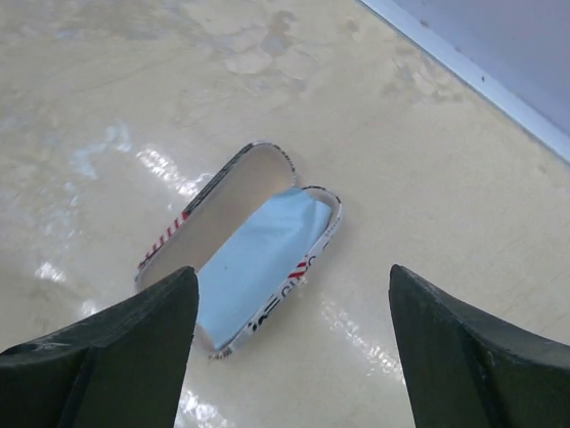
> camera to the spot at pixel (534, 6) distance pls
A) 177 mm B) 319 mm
B)
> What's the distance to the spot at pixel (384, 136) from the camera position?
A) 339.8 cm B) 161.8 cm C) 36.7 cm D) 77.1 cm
C)
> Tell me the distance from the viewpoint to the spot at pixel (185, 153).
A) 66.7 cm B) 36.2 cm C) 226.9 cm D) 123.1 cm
B)
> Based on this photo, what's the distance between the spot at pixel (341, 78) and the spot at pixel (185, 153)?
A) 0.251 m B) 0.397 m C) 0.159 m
C)
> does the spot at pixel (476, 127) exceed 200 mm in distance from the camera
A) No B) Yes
B)
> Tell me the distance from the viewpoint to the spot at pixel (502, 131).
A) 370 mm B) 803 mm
A)
